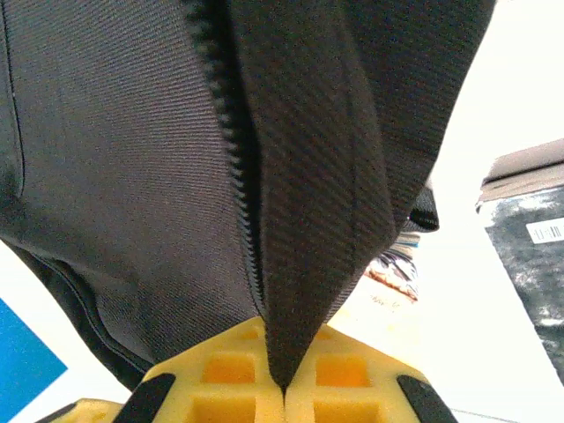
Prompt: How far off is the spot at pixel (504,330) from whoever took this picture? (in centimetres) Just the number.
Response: 19.6

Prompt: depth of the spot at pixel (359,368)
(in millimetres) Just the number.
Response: 69

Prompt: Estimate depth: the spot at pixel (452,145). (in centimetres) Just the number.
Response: 15.8

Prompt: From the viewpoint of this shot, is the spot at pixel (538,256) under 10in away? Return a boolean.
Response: true

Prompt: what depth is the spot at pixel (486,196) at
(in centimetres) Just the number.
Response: 15.2

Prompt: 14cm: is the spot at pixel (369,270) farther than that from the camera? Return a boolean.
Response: true

